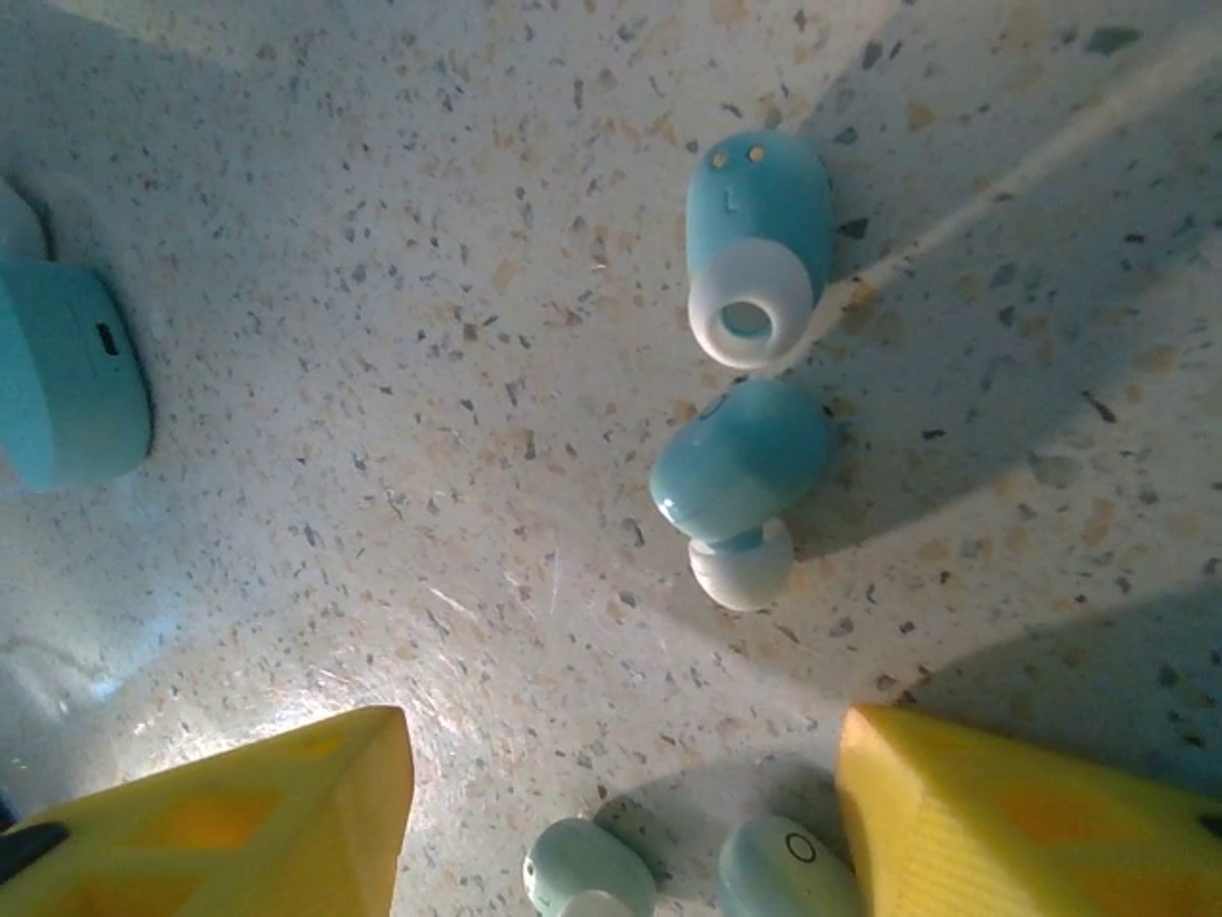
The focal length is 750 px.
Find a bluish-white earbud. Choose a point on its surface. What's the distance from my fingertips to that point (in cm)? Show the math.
Where the fingertips would meet: pixel (624, 744), depth: about 9.3 cm
Bluish-white earbud: pixel (760, 220), depth: about 7.3 cm
Forward = object depth - fingertip depth = 7.3 - 9.3 = -2.0 cm
Right of the fingertips: about 1.3 cm
Down from the fingertips: about -5.9 cm
Distance = sqrt(forward^2 + right^2 + down^2) = sqrt((-2.0)^2 + 1.3^2 + (-5.9)^2) = 6.4 cm
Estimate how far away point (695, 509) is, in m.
0.08
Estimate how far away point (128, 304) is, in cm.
18.9
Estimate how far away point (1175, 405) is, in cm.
6.8
